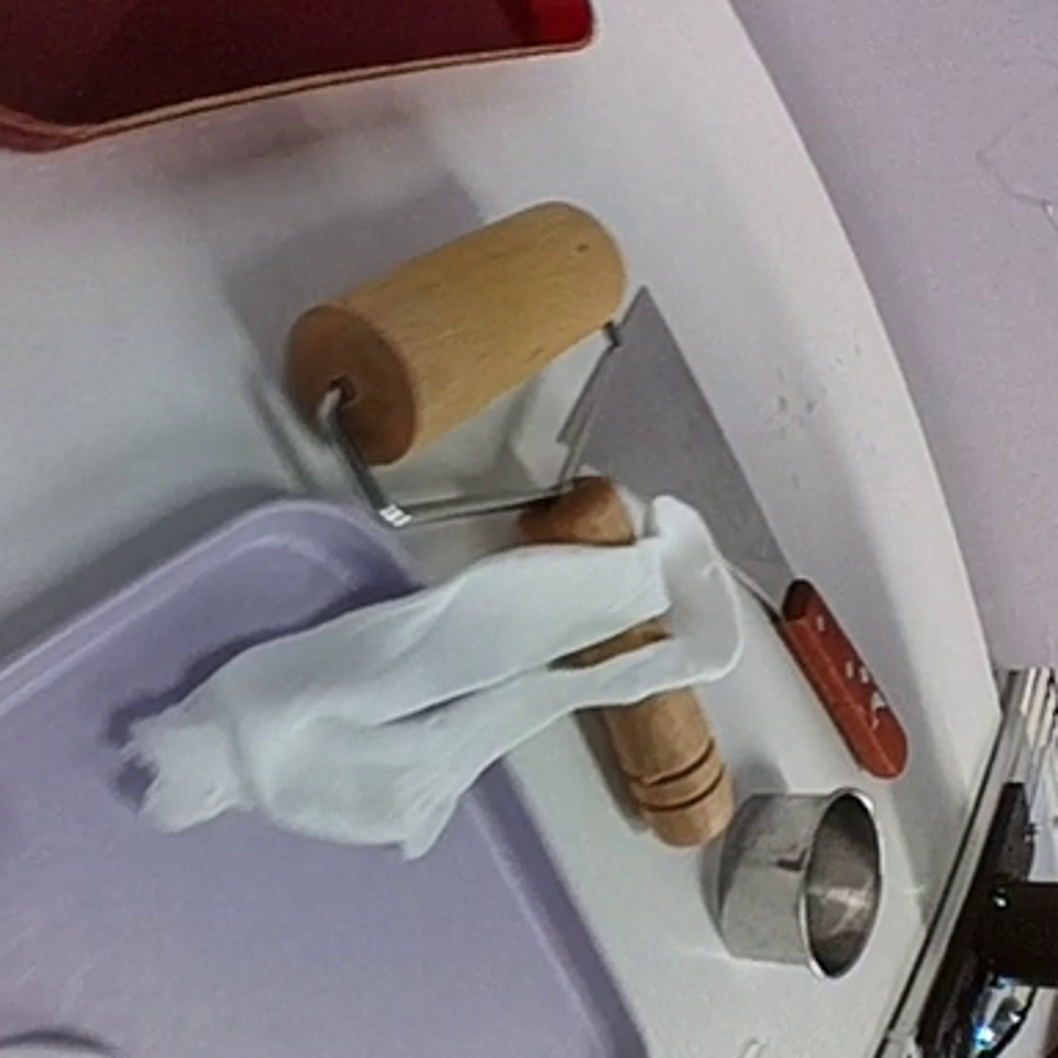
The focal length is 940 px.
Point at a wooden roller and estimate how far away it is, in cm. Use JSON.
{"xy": [425, 343], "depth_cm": 19.0}
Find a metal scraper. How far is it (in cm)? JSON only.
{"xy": [646, 420], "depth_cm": 30.0}
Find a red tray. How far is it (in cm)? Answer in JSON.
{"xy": [39, 73], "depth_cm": 17.5}
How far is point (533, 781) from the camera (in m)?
0.257
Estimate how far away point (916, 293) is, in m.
0.459
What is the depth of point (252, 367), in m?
0.209
